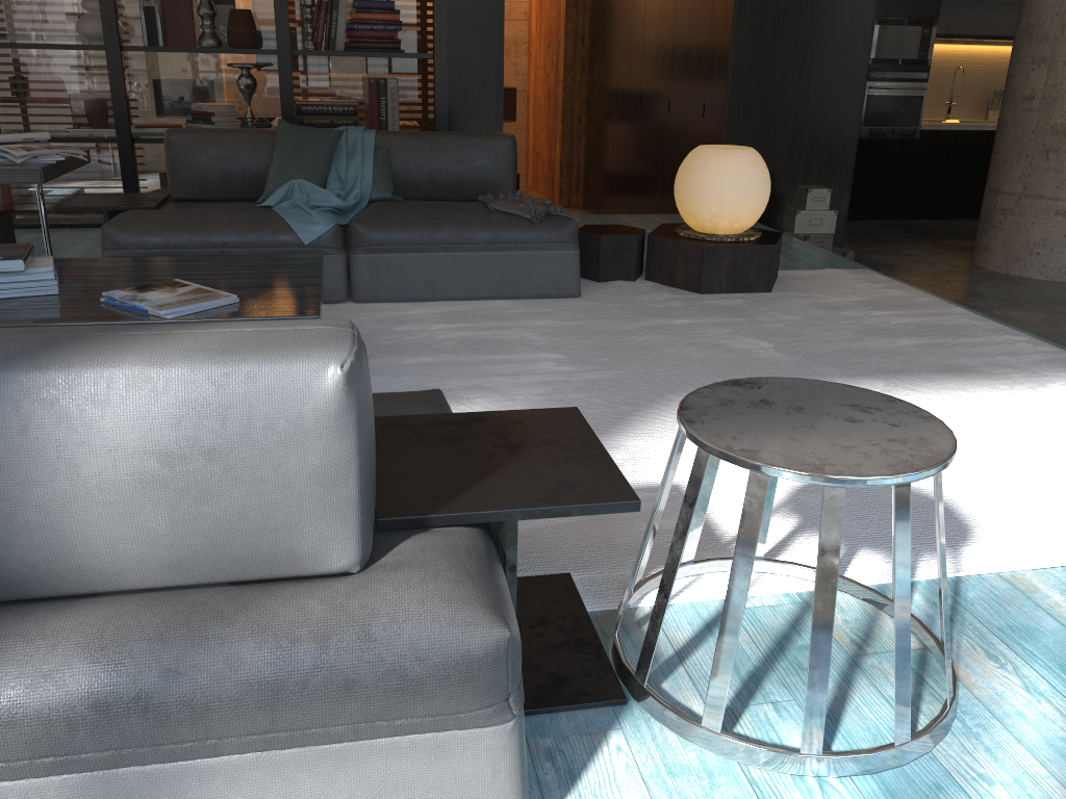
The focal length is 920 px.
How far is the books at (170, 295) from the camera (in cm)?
278.9
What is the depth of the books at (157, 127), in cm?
572.8
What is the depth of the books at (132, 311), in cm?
278.5
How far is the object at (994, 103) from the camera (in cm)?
1026.3
